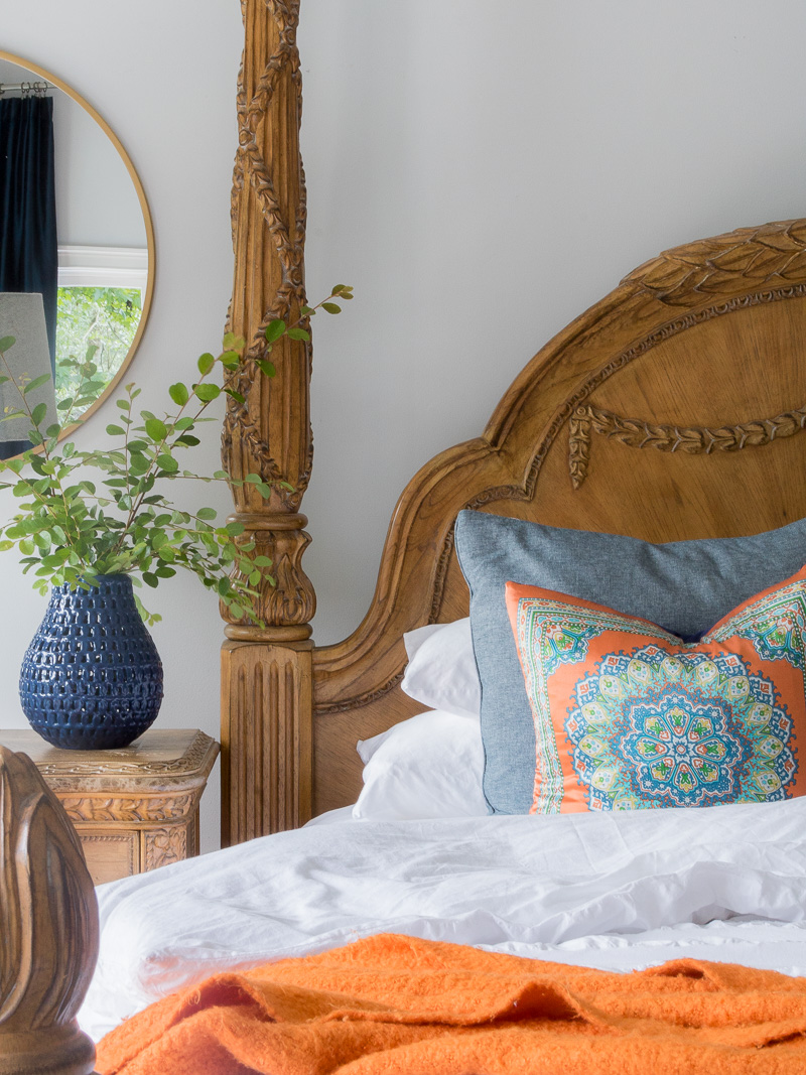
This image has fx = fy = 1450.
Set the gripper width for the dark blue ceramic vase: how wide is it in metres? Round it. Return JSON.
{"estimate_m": 0.2}
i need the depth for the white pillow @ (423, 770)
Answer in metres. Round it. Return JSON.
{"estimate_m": 2.3}
